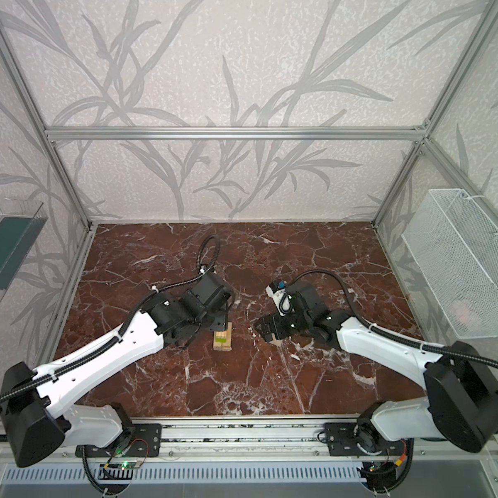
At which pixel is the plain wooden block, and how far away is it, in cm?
(218, 346), 88.4 cm
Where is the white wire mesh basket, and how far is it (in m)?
(479, 282), 0.648 m
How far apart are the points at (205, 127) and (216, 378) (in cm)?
75.9
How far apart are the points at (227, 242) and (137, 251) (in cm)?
34.2
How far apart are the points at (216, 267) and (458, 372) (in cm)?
73.5
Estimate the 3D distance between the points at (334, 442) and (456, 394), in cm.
41.9
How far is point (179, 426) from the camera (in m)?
0.785
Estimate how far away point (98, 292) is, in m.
1.034
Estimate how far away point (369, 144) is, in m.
1.027
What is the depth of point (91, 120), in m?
0.950
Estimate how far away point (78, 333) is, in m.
0.939
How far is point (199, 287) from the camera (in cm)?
56.9
